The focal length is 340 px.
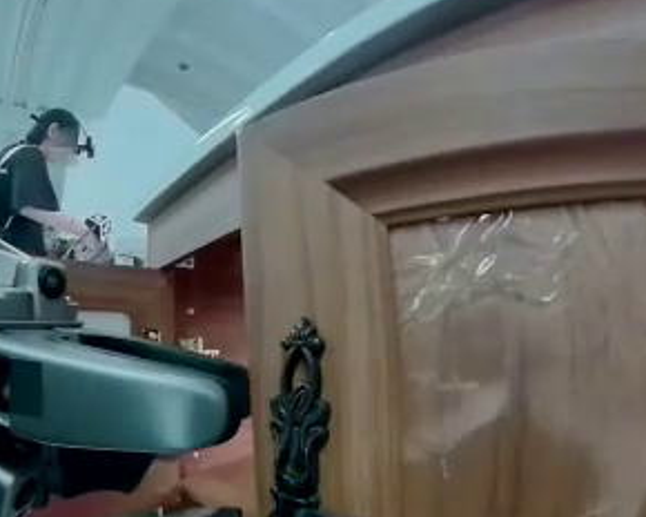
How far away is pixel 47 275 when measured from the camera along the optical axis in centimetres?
13.8

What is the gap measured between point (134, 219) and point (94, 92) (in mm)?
3051

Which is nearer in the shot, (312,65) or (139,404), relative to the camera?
(139,404)

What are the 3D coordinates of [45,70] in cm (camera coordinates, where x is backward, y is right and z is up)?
(-225.4, -221.4, 176.8)

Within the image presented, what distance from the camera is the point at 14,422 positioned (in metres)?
0.08

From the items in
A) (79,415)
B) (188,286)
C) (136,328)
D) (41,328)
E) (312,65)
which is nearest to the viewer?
(79,415)

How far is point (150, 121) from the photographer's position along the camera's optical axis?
3882mm

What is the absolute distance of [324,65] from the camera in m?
0.22

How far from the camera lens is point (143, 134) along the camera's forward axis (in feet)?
12.16

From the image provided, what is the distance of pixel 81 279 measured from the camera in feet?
0.96

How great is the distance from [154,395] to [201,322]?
0.34 m

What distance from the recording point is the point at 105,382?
87 mm

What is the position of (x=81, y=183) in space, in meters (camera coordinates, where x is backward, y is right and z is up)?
(-2.811, -2.252, 0.836)

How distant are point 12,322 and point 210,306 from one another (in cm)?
33.0

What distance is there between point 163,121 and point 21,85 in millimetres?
1893

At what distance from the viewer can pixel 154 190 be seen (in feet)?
1.20

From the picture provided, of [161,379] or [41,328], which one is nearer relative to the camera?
[161,379]

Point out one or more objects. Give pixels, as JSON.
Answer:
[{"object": "person", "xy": [43, 181]}]
